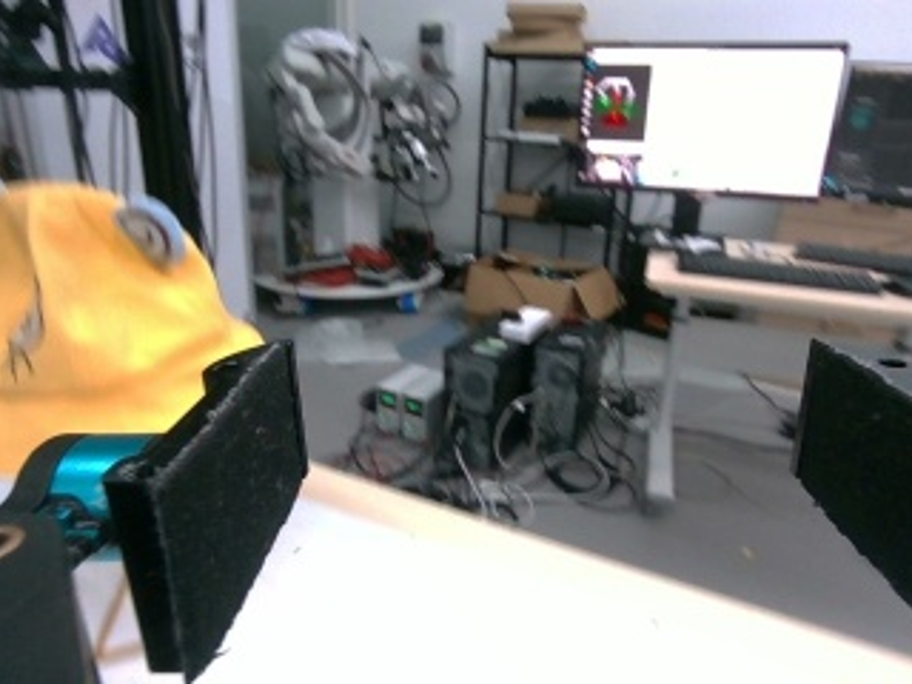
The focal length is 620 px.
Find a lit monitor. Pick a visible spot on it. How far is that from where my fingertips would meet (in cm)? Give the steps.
Where the fingertips would meet: pixel (533, 376), depth ~ 11.2 cm
Lit monitor: pixel (713, 118), depth ~ 153.7 cm
Forward = object depth - fingertip depth = 153.7 - 11.2 = 142.5 cm
Right of the fingertips ~ 56.2 cm
Down from the fingertips ~ -56.0 cm
Straight-line distance = sqrt(forward**2 + right**2 + down**2) = sqrt(142.5**2 + 56.2**2 + (-56.0)**2) = 163.1 cm
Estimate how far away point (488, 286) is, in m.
2.80
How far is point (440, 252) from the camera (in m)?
3.54
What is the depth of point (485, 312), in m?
2.84
